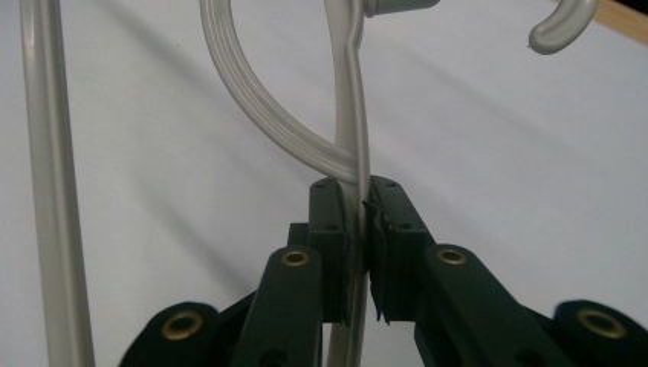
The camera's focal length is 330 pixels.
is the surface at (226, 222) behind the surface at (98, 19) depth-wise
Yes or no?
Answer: No
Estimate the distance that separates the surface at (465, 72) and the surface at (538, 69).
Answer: About 60 millimeters
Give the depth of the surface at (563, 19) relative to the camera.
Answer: About 93 millimeters
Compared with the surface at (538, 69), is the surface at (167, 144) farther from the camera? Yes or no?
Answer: No
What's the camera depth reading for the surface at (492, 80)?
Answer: About 238 millimeters
